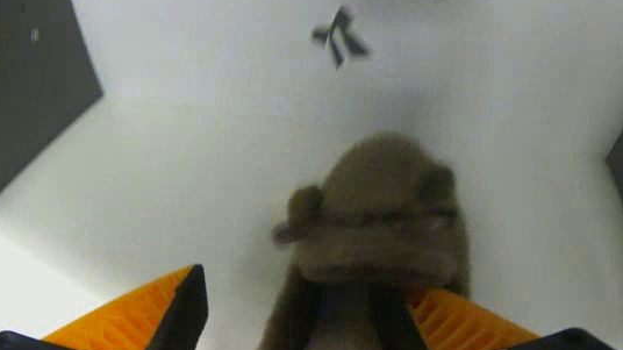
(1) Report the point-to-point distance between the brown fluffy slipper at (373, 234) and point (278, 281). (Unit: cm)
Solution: approximately 9.5 cm
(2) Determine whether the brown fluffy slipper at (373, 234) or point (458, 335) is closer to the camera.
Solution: point (458, 335)
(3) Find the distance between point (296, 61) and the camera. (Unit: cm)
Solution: approximately 26.5 cm
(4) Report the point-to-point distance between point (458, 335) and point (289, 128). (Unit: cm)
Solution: approximately 24.3 cm
